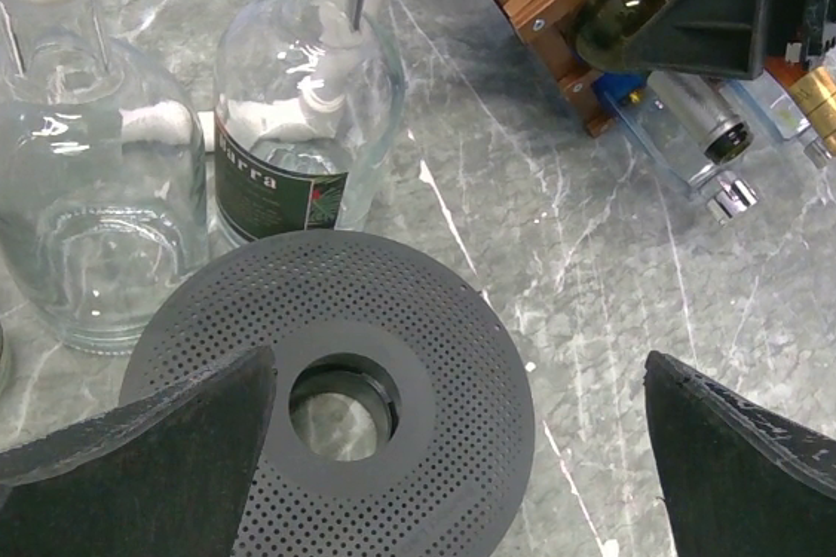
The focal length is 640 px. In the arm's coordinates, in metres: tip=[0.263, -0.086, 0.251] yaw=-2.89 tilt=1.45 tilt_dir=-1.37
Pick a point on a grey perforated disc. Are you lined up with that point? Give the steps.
Grey perforated disc: pixel (368, 533)
Spot straight below the gripper: (344, 517)
Error right in the image ≈ 0.012 m
Error up in the image ≈ -0.006 m
Image right, in the arm's axes = (cos(yaw), sin(yaw)) = (cos(-2.89), sin(-2.89)) = (-0.969, -0.249)
Image up, in the arm's axes = (-sin(yaw), cos(yaw)) = (0.249, -0.969)
Move = error right × image right + error up × image up = 0.012 × (-0.969, -0.249) + (-0.006) × (0.249, -0.969) = (-0.013, 0.003) m
Target = tip + move = (0.263, -0.086) + (-0.013, 0.003) = (0.250, -0.083) m
Distance to move = √((-0.013)² + 0.003²) = 0.013 m
Lined up (within 0.02 m)? 0.013 < 0.02, so yes
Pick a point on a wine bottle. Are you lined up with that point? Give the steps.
Wine bottle: pixel (72, 129)
Spot straight below the gripper: (344, 517)
Error right in the image ≈ -0.127 m
Error up in the image ≈ 0.106 m
Image right, in the arm's axes = (cos(yaw), sin(yaw)) = (cos(-2.89), sin(-2.89)) = (-0.969, -0.249)
Image up, in the arm's axes = (-sin(yaw), cos(yaw)) = (0.249, -0.969)
Move = error right × image right + error up × image up = -0.127 × (-0.969, -0.249) + 0.106 × (0.249, -0.969) = (0.149, -0.071) m
Target = tip + move = (0.263, -0.086) + (0.149, -0.071) = (0.412, -0.157) m
Distance to move = √(0.149² + (-0.071)²) = 0.165 m
Lined up (within 0.02 m)? 0.165 ≥ 0.02, so no
